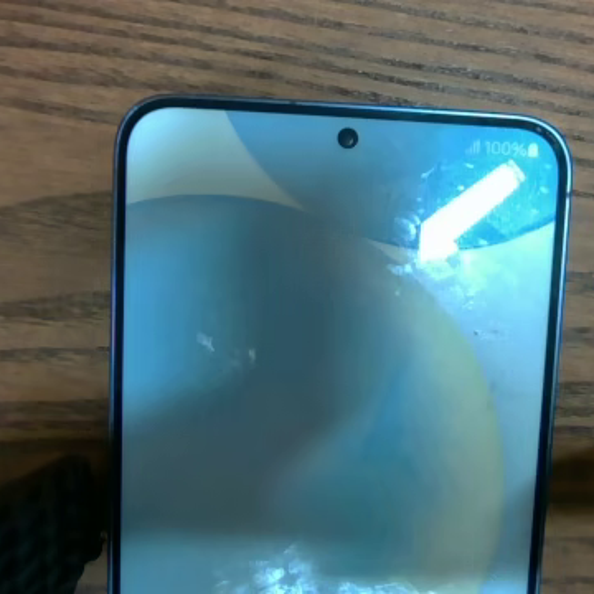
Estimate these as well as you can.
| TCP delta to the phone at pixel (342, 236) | 0.00 metres left, 0.04 metres up and 0.01 metres forward. |
